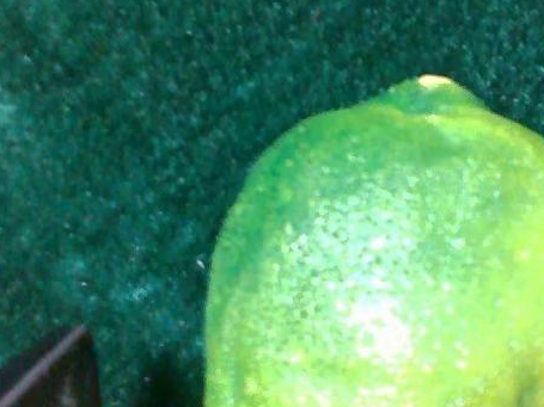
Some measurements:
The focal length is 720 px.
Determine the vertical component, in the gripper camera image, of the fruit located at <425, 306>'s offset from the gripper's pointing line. up: 1.3 inches
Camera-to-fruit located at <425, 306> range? about 3.0 inches
